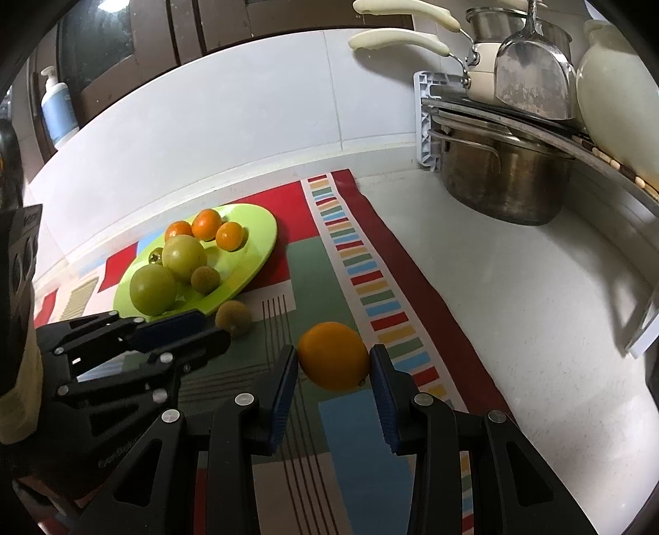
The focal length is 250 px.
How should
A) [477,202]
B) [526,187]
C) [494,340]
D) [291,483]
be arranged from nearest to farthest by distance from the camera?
[291,483]
[494,340]
[526,187]
[477,202]

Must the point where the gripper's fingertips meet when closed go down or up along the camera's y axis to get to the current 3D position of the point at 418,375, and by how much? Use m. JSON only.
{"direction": "down", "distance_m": 0.021}

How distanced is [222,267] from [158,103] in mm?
267

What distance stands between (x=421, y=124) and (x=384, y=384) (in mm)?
365

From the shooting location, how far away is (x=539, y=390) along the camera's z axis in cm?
11.6

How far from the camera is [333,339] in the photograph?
113mm

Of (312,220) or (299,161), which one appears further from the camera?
(299,161)

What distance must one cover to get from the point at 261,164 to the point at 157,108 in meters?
0.190

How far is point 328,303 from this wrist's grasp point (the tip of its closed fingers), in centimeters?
7.3

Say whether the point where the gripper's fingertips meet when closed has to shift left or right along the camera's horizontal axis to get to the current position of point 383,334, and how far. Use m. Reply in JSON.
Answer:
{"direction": "right", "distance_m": 0.034}

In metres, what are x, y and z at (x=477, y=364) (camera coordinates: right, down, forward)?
(0.096, 0.054, 0.142)

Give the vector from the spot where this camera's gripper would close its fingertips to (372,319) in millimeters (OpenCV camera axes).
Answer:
(27, -10, 53)

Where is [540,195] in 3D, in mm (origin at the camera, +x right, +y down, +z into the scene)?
(240, -102, 208)

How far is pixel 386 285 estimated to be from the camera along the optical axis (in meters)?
0.204

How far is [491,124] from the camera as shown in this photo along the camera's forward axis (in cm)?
18.5

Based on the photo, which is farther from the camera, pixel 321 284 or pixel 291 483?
pixel 321 284

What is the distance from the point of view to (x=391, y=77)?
0.925 ft

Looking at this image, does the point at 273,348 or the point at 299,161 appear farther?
the point at 299,161

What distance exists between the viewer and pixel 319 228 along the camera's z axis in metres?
0.279

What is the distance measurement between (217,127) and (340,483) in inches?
15.94

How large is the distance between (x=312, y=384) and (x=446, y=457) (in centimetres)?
11.3

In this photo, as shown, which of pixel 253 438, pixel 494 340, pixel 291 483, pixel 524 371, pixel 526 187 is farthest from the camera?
pixel 526 187

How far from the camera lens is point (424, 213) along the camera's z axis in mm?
279

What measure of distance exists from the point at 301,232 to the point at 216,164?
184 millimetres

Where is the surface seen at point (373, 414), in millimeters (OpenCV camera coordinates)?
(24, 77, 133)

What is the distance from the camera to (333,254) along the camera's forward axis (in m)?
0.242

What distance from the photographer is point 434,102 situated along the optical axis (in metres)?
0.256
